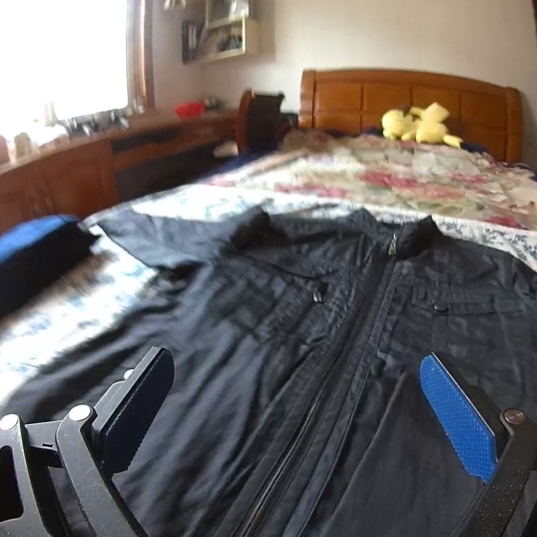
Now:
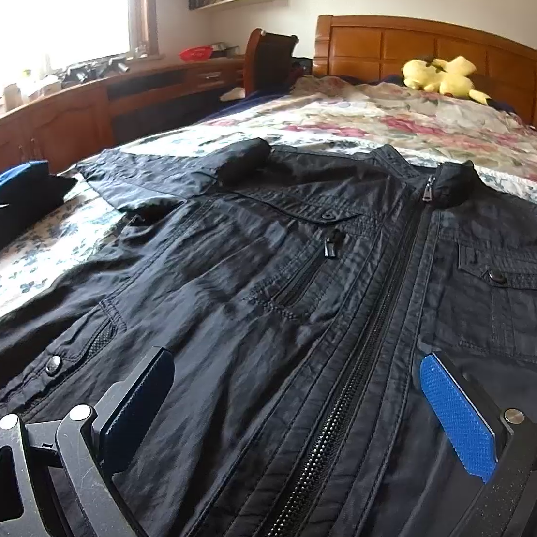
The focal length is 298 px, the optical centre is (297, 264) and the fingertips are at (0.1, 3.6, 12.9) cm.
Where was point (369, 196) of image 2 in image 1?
[346, 253]
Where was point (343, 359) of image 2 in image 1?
[327, 364]
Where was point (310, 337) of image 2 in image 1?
[307, 351]
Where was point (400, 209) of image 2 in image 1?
[370, 263]
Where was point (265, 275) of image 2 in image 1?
[274, 315]
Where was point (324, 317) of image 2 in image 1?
[315, 339]
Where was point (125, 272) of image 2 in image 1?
[173, 315]
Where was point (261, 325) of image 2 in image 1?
[276, 345]
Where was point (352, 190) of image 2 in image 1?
[334, 249]
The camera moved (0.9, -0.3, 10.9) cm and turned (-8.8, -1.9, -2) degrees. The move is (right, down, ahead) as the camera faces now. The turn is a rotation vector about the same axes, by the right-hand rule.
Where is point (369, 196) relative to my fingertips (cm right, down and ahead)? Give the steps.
Match in image 1: (346, 253)
Lens distortion: too large to triangulate
Estimated depth ≈ 32.5 cm
Right of the camera ≈ 8.2 cm
Down from the camera ≈ -7.7 cm
From the fingertips = (right, down, depth) - fingertips = (8.2, -7.7, 32.5) - (0.1, 3.6, 12.9) = (8.1, -11.3, 19.6) cm
Between the fingers? no
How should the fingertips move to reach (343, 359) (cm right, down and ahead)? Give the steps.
Match in image 1: (327, 364)
Lens distortion: small
With the camera's turn undone = (327, 364) rotated by (8.8, 1.9, 2) degrees = (333, 317)
Disparity in y = 317 - 359 = -42 px
Pixels from centre = 317 - 264 = 53 px
Depth = (focal length × move down - pixels from centre × move ahead) / disparity = (298 × (-0.3) - 53 × 10.9) / (-42) = (-89.4 - 577.7) / (-42) = -667.1 / (-42) = 15.9 cm
Right of the camera ≈ 2.6 cm
Down from the camera ≈ 5.3 cm
From the fingertips = (right, down, depth) - fingertips = (2.6, 5.3, 15.9) - (0.1, 3.6, 12.9) = (2.5, 1.7, 3.0) cm
Between the fingers? no
